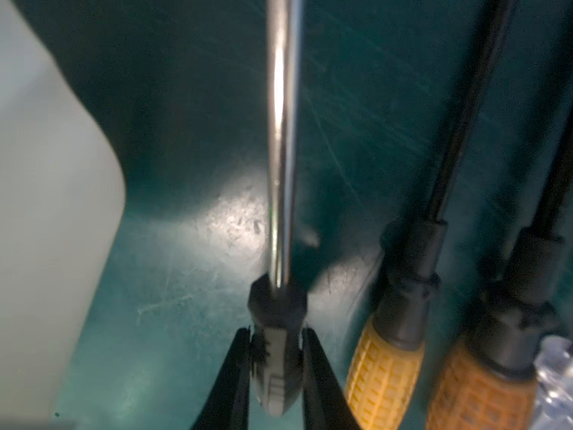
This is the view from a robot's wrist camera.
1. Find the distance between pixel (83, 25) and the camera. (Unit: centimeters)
7.6
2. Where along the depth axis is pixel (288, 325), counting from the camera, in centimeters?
7.7
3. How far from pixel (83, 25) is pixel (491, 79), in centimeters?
12.1
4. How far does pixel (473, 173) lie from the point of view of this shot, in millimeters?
80
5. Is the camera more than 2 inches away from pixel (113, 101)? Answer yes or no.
yes
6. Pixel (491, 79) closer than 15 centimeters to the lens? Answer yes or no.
yes
